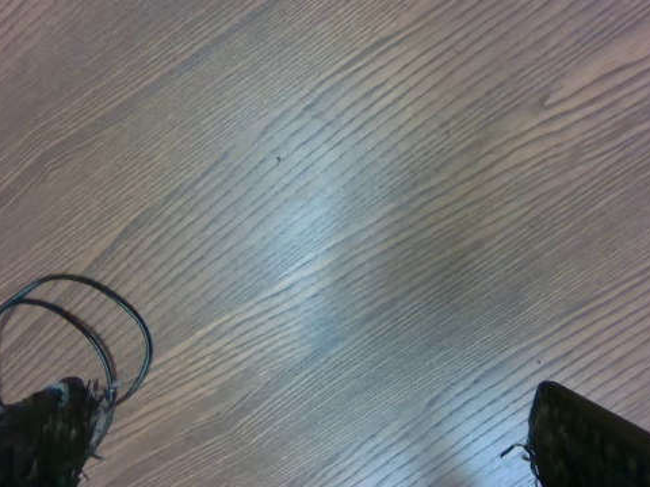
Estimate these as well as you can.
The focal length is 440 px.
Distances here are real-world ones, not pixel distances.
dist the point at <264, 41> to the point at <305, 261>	19.8 centimetres
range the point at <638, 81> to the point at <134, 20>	43.8 centimetres
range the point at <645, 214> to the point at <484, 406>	21.3 centimetres
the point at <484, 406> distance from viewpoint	39.1 centimetres
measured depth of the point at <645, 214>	37.0 centimetres
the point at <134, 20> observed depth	39.2 centimetres
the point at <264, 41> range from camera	38.4 centimetres
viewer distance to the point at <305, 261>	39.4 centimetres
